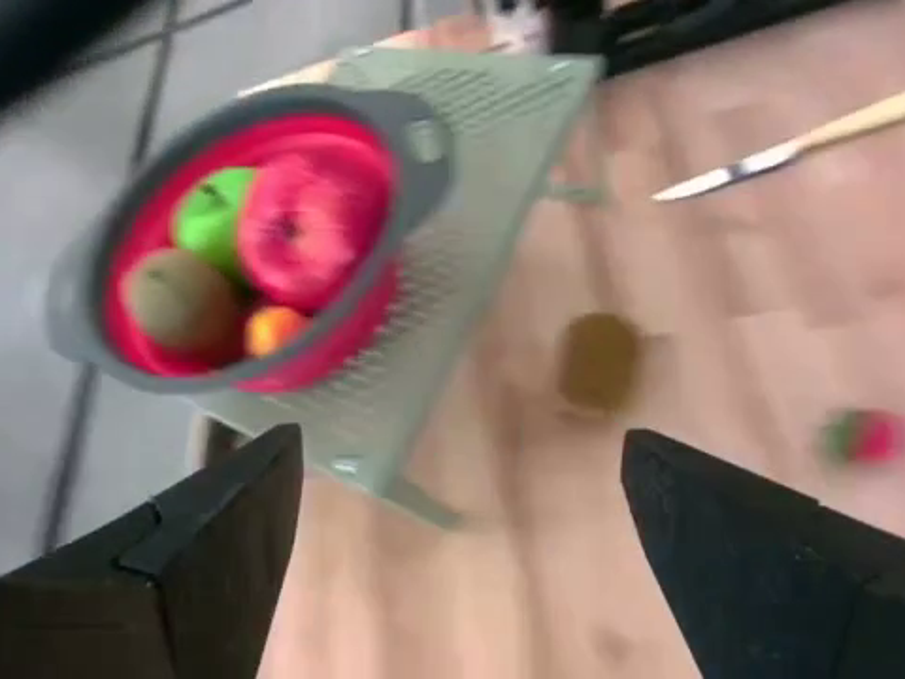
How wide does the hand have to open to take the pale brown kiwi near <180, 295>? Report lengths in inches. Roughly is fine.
2 inches.
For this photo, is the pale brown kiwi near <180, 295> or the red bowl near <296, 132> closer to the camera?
The pale brown kiwi.
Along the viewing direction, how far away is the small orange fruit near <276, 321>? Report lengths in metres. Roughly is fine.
0.30 metres.
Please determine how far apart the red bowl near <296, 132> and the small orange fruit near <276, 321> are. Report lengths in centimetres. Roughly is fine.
14 centimetres.
